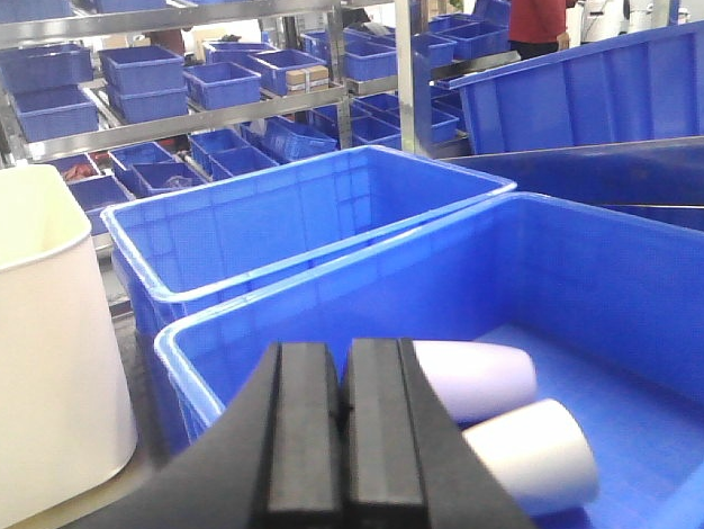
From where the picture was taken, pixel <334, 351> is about 0.510 metres away.
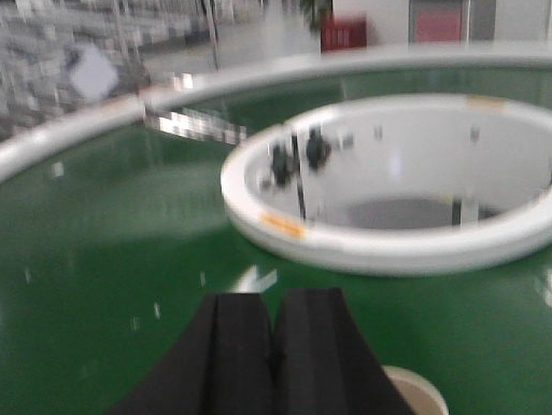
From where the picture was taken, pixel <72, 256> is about 0.786 metres away.
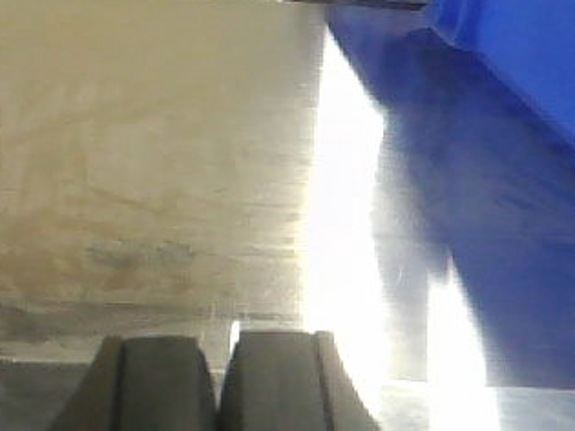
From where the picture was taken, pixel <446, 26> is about 0.468 metres away.
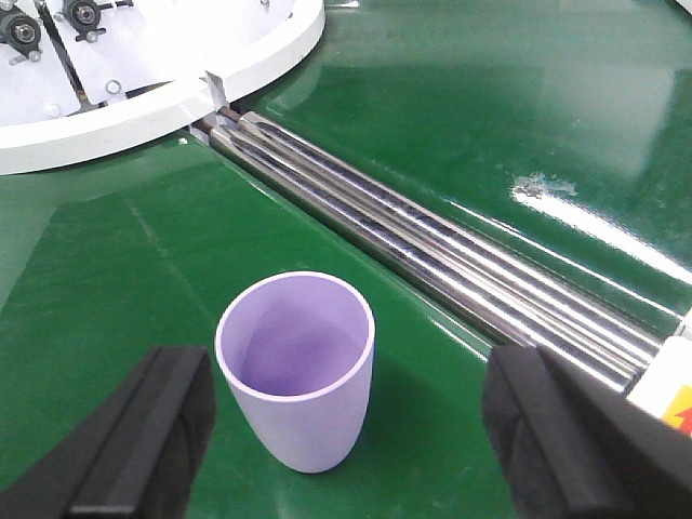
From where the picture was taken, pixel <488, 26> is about 0.738 metres away.
